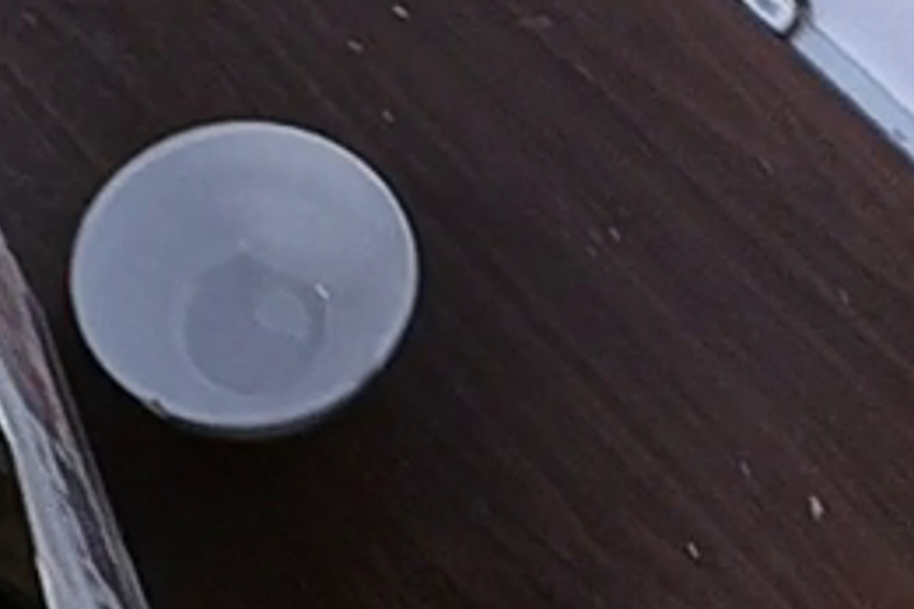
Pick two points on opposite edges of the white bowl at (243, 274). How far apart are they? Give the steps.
Physical span ≈ 11.4 cm
Opposite edges: (129, 391), (359, 161)
Apparent span = √((359 − 129)² + (391 − 161)²) = 325 px
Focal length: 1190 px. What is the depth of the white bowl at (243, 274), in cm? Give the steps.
Distance = focal length × physical span ÷ apparent span = 1190 × 11.4 ÷ 325 = 41.7 cm
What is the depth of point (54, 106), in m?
0.499
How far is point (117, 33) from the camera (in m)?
0.512
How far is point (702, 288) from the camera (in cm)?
46.0
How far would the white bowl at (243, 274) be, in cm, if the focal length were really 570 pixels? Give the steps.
Distance = focal length × physical span ÷ apparent span = 570 × 11.4 ÷ 325 = 20.0 cm
